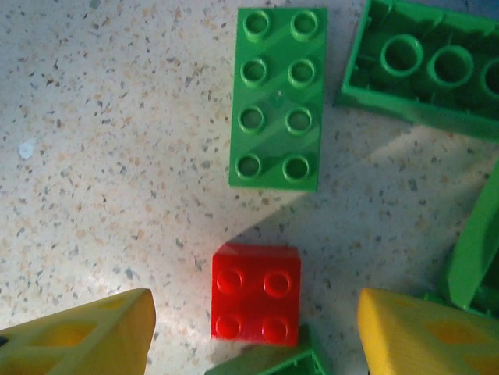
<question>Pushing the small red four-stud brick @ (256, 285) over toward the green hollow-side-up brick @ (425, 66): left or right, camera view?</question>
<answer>right</answer>
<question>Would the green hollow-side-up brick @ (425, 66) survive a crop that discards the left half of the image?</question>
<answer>yes</answer>
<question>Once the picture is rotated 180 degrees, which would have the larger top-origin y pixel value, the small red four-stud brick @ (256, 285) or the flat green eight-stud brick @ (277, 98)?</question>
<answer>the flat green eight-stud brick</answer>
